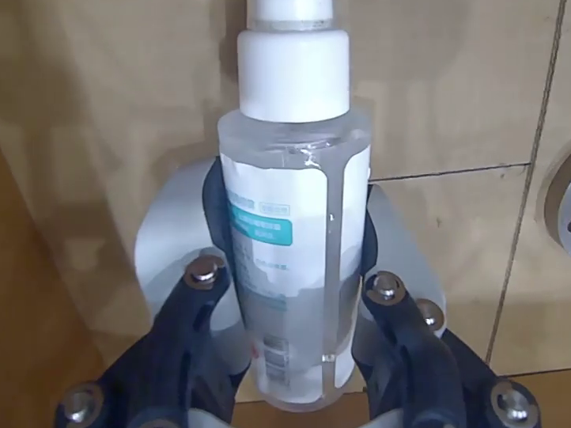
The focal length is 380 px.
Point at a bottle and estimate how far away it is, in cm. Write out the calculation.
Position in the image: (296, 147)
Endpoints: (219, 143), (369, 143)
Apparent size = 369 - 219 = 150 px
True size ≈ 4.0 cm
Distance = focal length * true size / apparent size = 380 * 4.0 / 150 = 10.1 cm
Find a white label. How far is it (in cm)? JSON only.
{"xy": [278, 208], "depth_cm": 9.9}
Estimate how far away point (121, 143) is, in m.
0.161
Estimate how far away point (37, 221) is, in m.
0.180
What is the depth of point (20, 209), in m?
0.173
